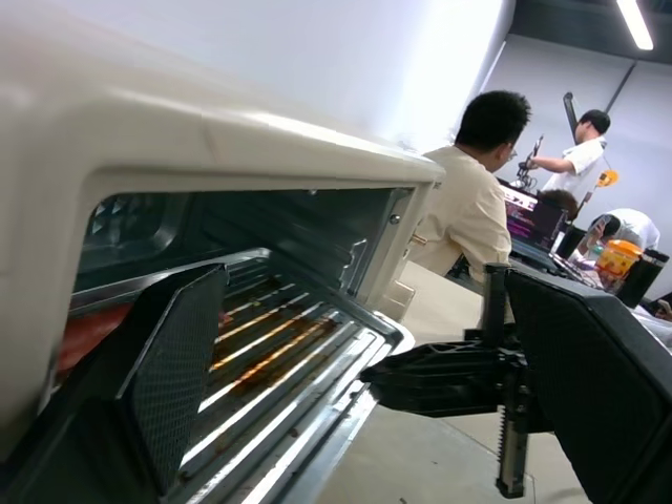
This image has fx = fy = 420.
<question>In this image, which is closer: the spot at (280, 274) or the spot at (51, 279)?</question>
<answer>the spot at (51, 279)</answer>
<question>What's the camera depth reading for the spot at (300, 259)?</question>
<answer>39.1 cm</answer>
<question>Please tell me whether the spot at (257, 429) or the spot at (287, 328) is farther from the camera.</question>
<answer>the spot at (287, 328)</answer>
